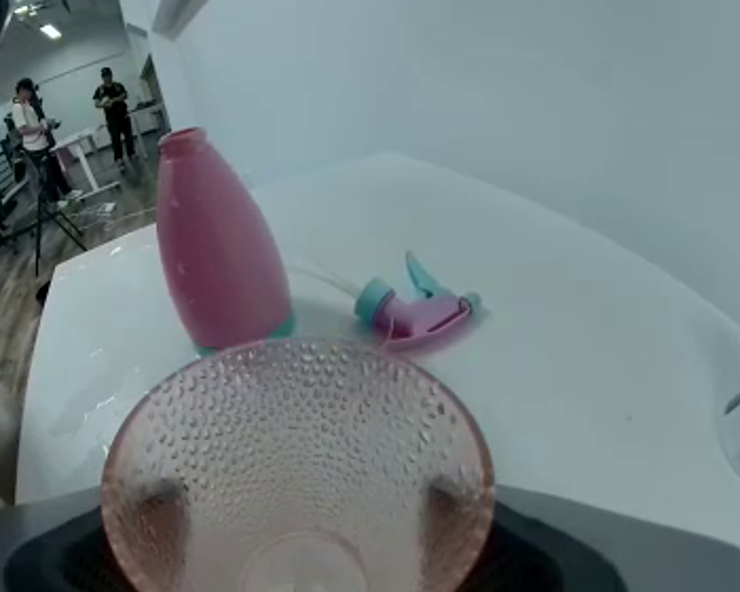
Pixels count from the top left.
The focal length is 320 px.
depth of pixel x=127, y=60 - 3237 mm
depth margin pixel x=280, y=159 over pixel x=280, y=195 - 782 mm
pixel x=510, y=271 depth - 301 mm
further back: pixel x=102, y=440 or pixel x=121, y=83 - pixel x=121, y=83
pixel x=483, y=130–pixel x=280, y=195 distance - 333 mm
